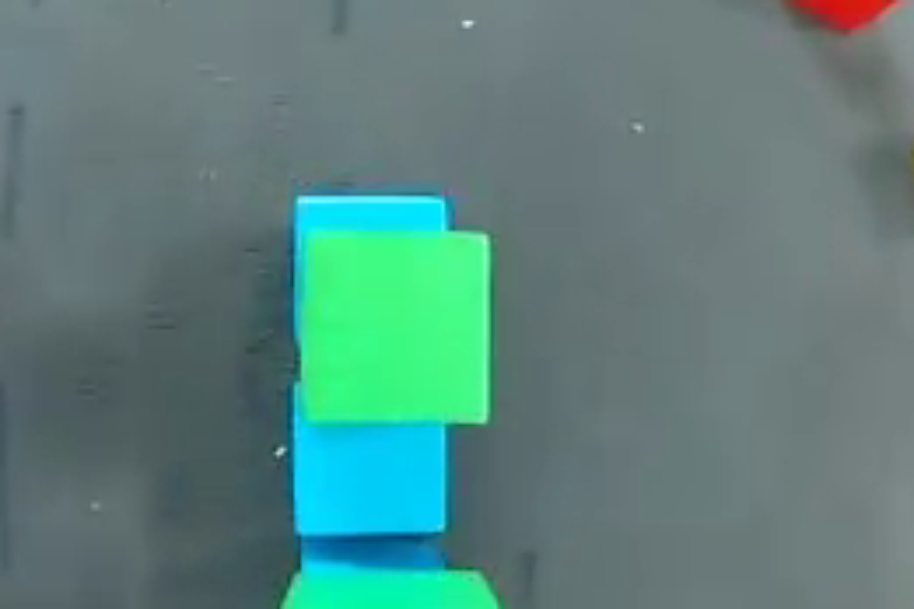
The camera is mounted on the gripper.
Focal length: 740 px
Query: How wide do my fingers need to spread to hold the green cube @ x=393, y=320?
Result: Around 3.0 cm.
